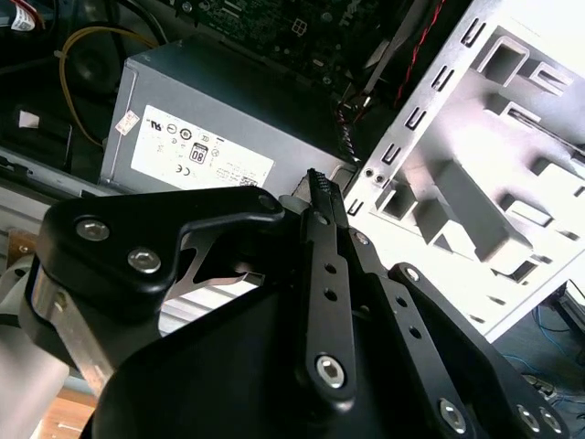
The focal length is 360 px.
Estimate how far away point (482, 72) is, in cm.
32.0
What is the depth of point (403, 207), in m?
0.364
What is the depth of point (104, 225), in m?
0.079
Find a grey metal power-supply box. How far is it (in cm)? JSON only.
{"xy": [206, 118], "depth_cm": 20.2}
